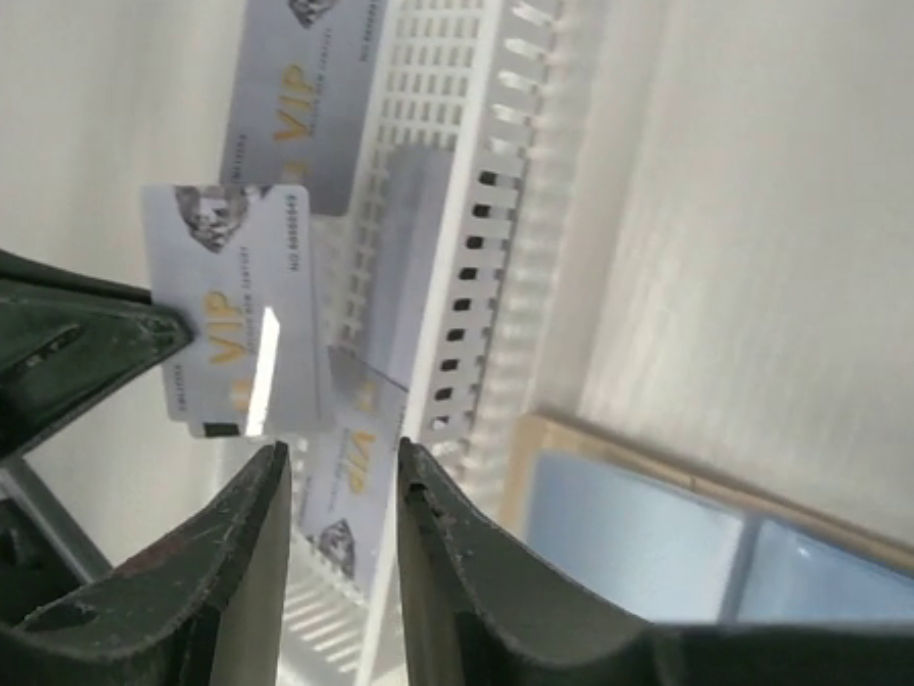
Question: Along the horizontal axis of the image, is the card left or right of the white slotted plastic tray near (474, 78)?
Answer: left

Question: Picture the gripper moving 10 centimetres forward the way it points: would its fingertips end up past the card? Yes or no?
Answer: no

